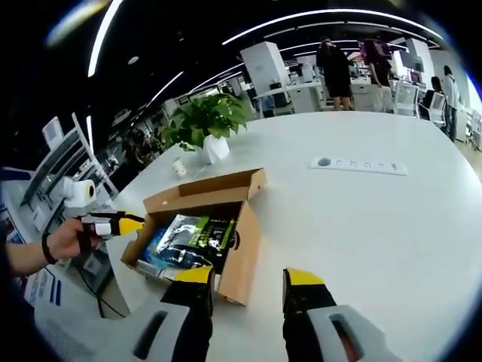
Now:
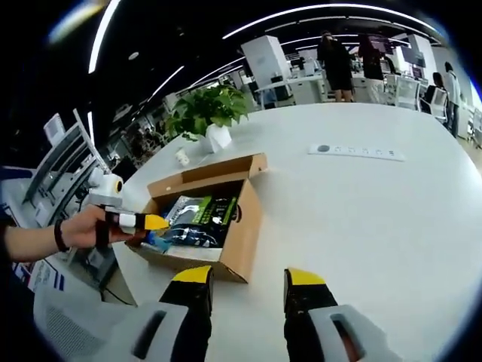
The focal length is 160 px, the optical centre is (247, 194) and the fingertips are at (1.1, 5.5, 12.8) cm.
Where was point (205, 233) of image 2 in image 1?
[202, 257]
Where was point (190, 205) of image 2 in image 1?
[186, 224]
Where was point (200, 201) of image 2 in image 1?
[197, 221]
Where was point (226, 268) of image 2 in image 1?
[224, 297]
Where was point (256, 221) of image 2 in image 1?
[255, 243]
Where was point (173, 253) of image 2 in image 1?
[170, 275]
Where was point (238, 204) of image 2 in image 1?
[236, 229]
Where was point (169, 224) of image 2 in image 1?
[165, 243]
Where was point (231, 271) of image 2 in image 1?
[230, 300]
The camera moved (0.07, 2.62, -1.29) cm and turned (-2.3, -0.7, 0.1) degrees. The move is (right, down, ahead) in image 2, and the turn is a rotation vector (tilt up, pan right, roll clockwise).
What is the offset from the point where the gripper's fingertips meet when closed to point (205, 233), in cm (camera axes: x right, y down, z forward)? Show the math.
Match in image 1: (202, 257)
Lens distortion: too large to triangulate
Depth by eye ≈ 24.6 cm
Right of the camera ≈ -6.9 cm
Down from the camera ≈ 6.3 cm
From the fingertips = (right, down, depth) - fingertips = (-6.9, 6.3, 24.6) - (1.1, 5.5, 12.8) = (-8.0, 0.8, 11.8) cm
Between the fingers? no
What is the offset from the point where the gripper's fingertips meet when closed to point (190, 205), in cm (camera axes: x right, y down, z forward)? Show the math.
Match in image 1: (186, 224)
Lens distortion: too large to triangulate
Depth by eye ≈ 31.1 cm
Right of the camera ≈ -11.8 cm
Down from the camera ≈ 2.3 cm
From the fingertips = (right, down, depth) - fingertips = (-11.8, 2.3, 31.1) - (1.1, 5.5, 12.8) = (-12.9, -3.2, 18.3) cm
Between the fingers? no
